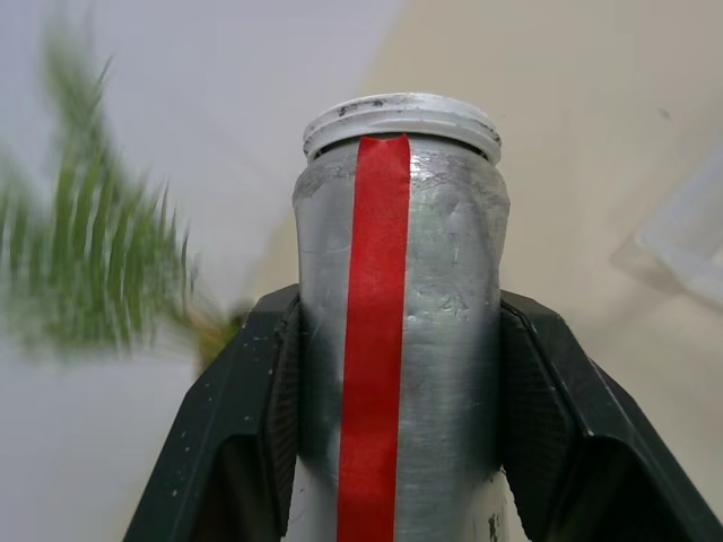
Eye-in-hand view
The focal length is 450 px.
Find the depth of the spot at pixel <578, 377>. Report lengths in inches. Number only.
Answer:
2.5
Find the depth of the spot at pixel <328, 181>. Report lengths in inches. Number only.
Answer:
3.2
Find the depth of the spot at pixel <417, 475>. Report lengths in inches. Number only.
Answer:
2.8
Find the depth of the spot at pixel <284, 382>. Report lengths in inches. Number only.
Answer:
2.8
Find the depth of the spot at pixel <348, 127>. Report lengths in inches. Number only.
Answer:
3.2
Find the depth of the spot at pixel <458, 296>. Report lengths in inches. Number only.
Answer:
3.0
